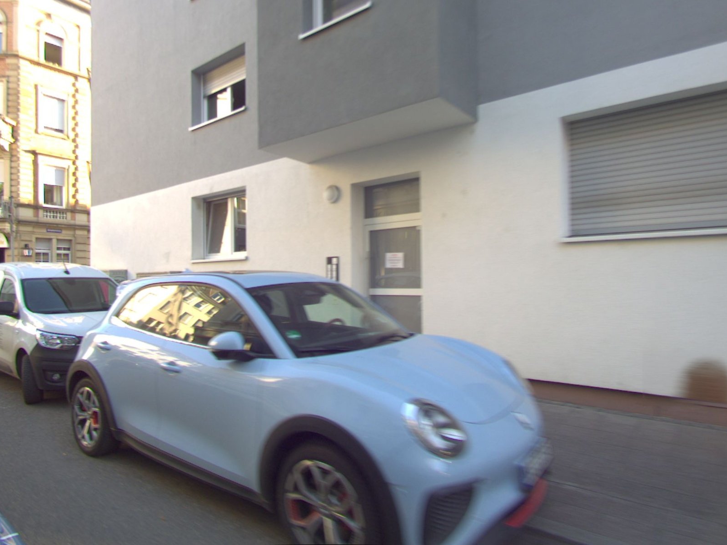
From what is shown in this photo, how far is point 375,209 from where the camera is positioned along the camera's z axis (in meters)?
6.93

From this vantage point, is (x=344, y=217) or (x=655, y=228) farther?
(x=344, y=217)

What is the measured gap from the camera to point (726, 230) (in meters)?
4.27

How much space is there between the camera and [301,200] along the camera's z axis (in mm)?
7363

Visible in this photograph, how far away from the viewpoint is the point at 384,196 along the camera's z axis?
6.80 meters

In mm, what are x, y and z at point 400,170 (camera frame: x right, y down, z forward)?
(487, -1362, 6249)

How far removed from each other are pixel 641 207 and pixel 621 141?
2.42ft

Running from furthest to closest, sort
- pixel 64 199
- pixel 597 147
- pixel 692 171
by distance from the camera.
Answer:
pixel 64 199 > pixel 597 147 > pixel 692 171

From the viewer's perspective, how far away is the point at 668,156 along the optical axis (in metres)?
4.77

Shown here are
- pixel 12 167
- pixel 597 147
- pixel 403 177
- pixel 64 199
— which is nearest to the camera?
pixel 597 147

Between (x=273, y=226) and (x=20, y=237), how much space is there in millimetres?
21099

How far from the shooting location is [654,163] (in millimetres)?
4798

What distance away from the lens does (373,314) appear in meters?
3.51

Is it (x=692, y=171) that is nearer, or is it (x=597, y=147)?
(x=692, y=171)

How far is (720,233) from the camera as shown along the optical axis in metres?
4.32

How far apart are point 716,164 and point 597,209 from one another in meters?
1.04

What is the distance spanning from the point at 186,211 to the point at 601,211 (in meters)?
7.60

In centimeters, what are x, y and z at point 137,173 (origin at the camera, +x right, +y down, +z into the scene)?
(-546, -233, 1057)

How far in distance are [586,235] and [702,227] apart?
99cm

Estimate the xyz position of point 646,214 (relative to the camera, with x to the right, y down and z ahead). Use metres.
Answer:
(2.87, -0.57, 4.85)

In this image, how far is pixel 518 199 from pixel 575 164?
701mm

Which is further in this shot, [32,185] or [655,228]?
[32,185]

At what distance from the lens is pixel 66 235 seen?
23.5 metres
